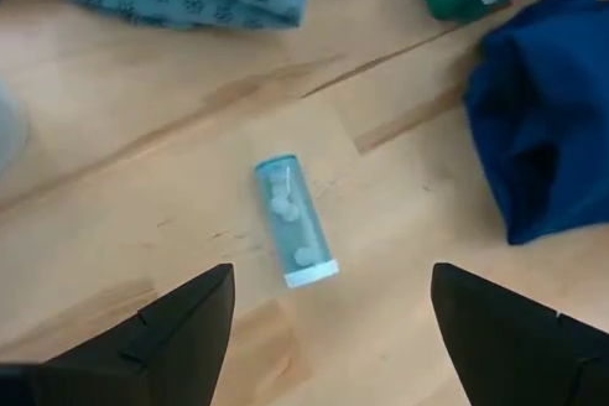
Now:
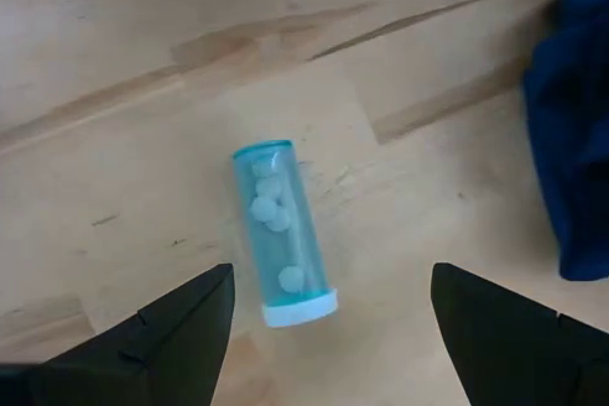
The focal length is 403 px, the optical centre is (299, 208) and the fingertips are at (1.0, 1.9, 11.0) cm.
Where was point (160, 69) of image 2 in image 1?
[196, 112]
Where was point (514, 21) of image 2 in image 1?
[452, 58]
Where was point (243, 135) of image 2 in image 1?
[261, 153]
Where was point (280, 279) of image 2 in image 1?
[295, 257]
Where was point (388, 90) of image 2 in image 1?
[362, 115]
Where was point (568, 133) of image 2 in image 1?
[500, 135]
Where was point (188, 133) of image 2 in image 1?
[220, 155]
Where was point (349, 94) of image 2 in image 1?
[334, 120]
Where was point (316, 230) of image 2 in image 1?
[320, 218]
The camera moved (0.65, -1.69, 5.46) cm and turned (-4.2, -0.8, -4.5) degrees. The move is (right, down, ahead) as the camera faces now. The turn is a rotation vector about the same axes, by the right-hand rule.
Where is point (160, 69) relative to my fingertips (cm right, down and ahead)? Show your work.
Match in image 1: (196, 112)
Lens distortion: small
Corrected for the turn = (196, 112) rotated by (4.2, 0.8, 4.5) degrees = (209, 73)
Shift in x = 209 - 160 = 49 px
Pixels from centre = 209 - 299 = -90 px
Depth = (focal length * move right - pixels from centre * move ahead) / shift = (403 * 0.65 - (-90) * 5.46) / 49 = (261.95 - (-491.4)) / 49 = 753.35 / 49 = 15.4 cm
Right of the camera = (x - centre x) * depth / focal length = (160 - 299) * 15.4 / 403 = -5.3 cm
Down from the camera = (y - centre y) * depth / focal length = (69 - 208) * 15.4 / 403 = -5.3 cm
Offset = (right, down, depth) - fingertips = (-5.3, -5.3, 15.4) - (1.0, 1.9, 11.0) = (-6.3, -7.2, 4.4) cm
Between the fingers? no
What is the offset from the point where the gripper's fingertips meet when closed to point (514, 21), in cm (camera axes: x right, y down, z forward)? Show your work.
Match in image 1: (452, 58)
Lens distortion: small
Corrected for the turn = (452, 58) rotated by (4.2, 0.8, 4.5) degrees = (476, 36)
Shift in x = 476 - 514 = -38 px
Pixels from centre = 476 - 299 = 177 px
Depth = (focal length * move right - pixels from centre * move ahead) / shift = (403 * 0.65 - 177 * 5.46) / (-38) = (261.95 - 966.42) / (-38) = -704.47 / (-38) = 18.5 cm
Right of the camera ≈ 10.0 cm
Down from the camera ≈ -8.7 cm
Offset = (right, down, depth) - fingertips = (10.0, -8.7, 18.5) - (1.0, 1.9, 11.0) = (9.0, -10.6, 7.5) cm
Between the fingers? no
